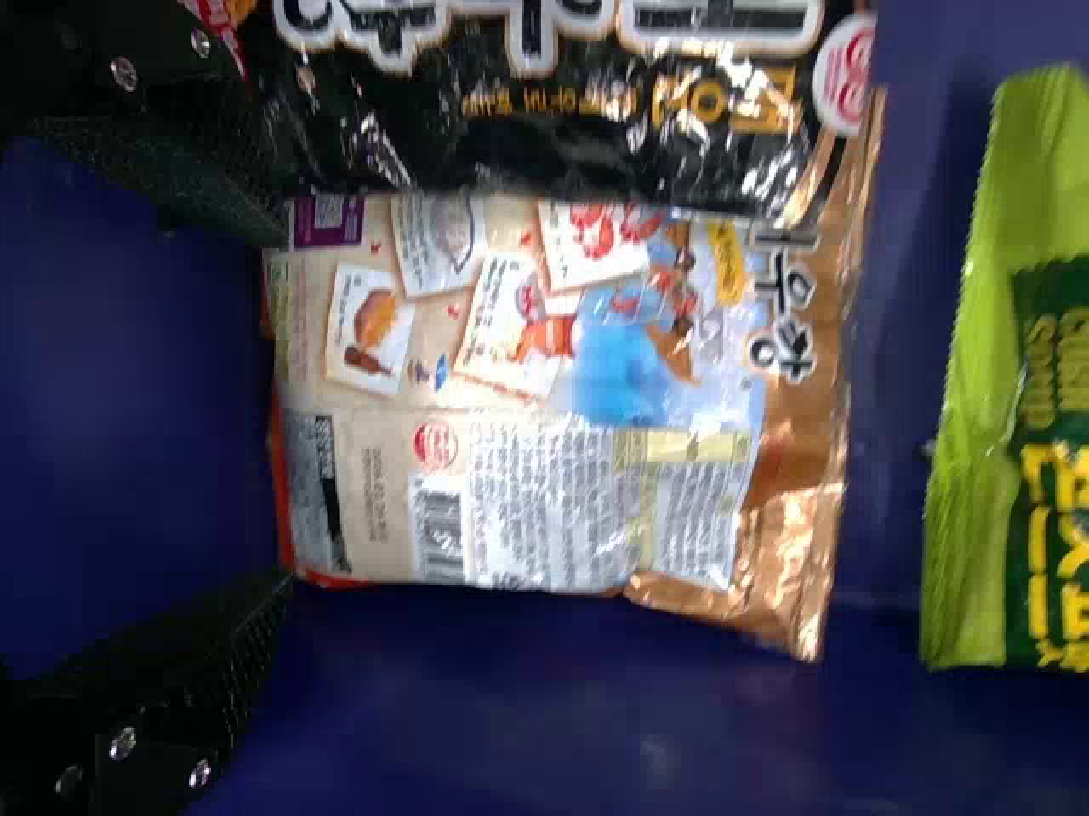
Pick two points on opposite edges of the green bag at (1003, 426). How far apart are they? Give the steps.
Real size ≈ 15.8 cm
Edges: (1003, 80), (1003, 665)
Apparent size = 665 − 80 = 585 px
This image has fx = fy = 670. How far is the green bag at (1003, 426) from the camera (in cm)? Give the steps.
Depth = focal length × real size / apparent size = 670 × 15.8 / 585 = 18.1 cm
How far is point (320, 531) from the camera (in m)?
0.247
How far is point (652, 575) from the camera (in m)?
0.219
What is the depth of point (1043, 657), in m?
0.177
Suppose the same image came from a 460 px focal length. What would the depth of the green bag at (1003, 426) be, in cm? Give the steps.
Depth = focal length × real size / apparent size = 460 × 15.8 / 585 = 12.4 cm
